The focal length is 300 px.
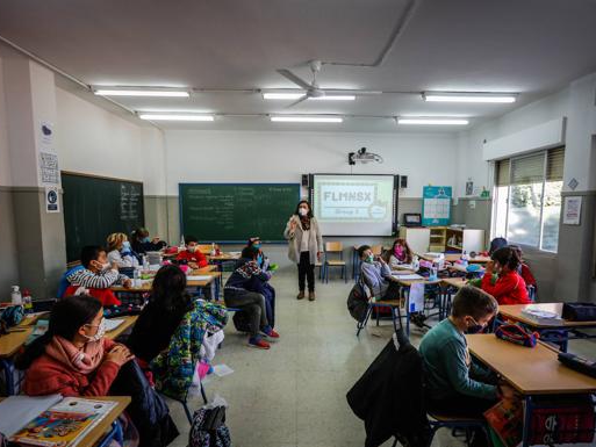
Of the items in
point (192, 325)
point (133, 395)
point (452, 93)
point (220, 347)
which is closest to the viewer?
point (133, 395)

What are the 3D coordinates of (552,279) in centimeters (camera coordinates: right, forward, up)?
(397, 449, -87)

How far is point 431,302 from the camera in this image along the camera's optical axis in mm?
5086

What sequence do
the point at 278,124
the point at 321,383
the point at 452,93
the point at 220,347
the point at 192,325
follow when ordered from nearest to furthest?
the point at 192,325 < the point at 321,383 < the point at 220,347 < the point at 452,93 < the point at 278,124

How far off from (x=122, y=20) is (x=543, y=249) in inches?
253

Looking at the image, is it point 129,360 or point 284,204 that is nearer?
point 129,360

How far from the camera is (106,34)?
9.98 feet

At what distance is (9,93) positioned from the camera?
3.63 m

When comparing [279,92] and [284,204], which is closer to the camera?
[279,92]

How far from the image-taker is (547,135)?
4385mm

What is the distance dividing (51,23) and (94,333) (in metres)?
3.03

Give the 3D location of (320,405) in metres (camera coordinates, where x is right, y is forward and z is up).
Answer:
(0.19, 2.49, -1.53)

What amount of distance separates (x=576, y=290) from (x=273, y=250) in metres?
5.52

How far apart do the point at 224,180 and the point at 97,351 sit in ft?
18.8

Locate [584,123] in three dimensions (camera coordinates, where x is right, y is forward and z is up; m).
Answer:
(3.85, 3.85, 1.34)

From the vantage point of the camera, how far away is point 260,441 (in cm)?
213

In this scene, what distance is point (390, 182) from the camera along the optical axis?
23.3 feet

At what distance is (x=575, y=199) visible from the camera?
398 cm

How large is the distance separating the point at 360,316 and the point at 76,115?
5239 mm

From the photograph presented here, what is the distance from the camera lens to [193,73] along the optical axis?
3954 millimetres

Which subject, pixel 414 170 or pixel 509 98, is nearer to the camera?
pixel 509 98

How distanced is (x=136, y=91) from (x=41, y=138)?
1363 millimetres

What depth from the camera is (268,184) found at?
7102 millimetres
